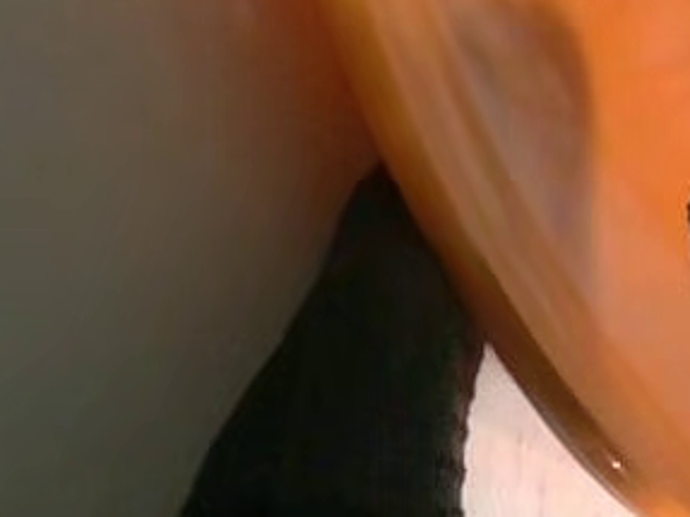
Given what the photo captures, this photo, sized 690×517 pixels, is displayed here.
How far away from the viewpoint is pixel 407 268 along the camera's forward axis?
0.240 ft

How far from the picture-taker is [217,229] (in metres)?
0.08

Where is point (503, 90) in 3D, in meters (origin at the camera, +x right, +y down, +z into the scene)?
(0.019, -0.020, 0.115)

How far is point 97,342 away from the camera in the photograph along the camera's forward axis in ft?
0.26

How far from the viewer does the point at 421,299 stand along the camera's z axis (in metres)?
0.07

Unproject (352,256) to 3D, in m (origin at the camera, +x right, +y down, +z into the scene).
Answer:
(0.001, 0.000, 0.073)

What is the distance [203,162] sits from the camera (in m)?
0.09

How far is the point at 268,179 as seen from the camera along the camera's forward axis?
8.8 cm

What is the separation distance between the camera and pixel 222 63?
0.09m

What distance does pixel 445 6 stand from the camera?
0.358 feet

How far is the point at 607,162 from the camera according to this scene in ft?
0.42

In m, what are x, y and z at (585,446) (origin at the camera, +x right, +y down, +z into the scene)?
(0.024, 0.019, 0.098)
